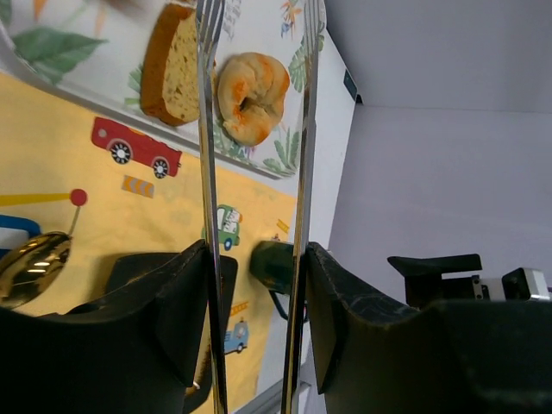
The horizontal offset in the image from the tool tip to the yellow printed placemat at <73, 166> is 0.147 m to the left.
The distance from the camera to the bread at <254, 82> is 0.381 m.
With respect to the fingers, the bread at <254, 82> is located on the left.
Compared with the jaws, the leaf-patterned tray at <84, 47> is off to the left.
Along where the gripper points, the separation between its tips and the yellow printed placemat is 0.109 m.
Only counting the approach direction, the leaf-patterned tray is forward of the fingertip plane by 0.171 m.
